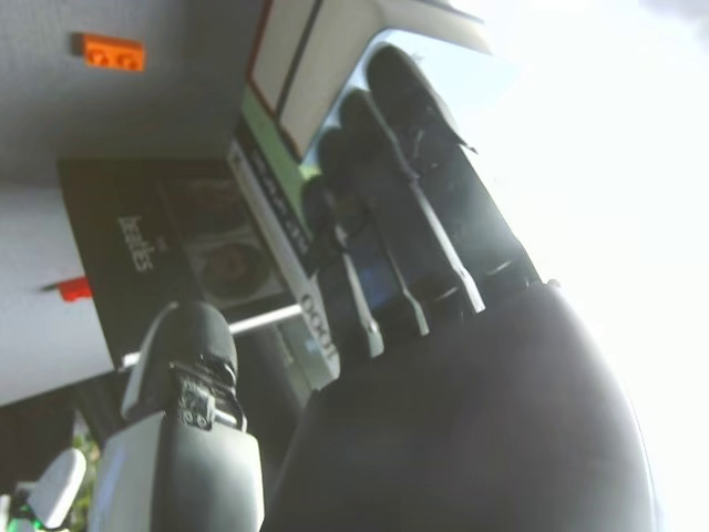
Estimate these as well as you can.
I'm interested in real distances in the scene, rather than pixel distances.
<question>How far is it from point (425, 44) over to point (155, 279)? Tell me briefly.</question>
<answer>About 19.9 cm.</answer>
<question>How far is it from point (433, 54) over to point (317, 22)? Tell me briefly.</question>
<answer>About 6.4 cm.</answer>
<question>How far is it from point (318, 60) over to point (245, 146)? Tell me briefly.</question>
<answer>About 10.4 cm.</answer>
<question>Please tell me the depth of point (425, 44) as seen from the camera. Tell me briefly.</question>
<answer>Somewhere near 18.5 cm.</answer>
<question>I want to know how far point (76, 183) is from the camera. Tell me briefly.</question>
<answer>Point (76, 183) sits about 21.8 cm away.</answer>
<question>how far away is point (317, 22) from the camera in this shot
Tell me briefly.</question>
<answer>About 19.3 cm from the camera.</answer>
